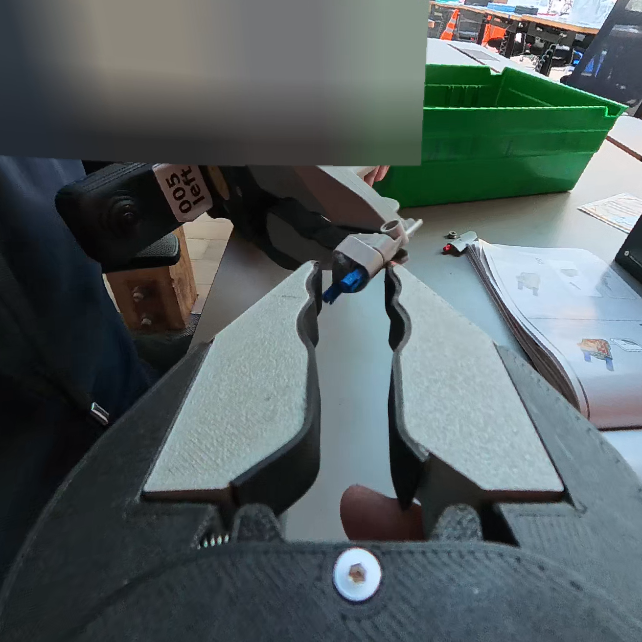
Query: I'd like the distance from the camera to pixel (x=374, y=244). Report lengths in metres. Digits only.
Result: 0.139
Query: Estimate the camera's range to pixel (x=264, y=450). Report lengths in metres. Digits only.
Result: 0.071
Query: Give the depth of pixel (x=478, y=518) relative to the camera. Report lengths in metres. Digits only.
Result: 0.063
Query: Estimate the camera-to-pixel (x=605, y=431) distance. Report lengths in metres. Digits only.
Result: 0.208
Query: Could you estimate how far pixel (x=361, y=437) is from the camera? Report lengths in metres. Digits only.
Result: 0.211
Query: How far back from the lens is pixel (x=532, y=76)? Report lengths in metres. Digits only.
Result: 0.503
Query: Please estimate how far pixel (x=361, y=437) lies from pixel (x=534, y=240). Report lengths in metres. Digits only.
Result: 0.287
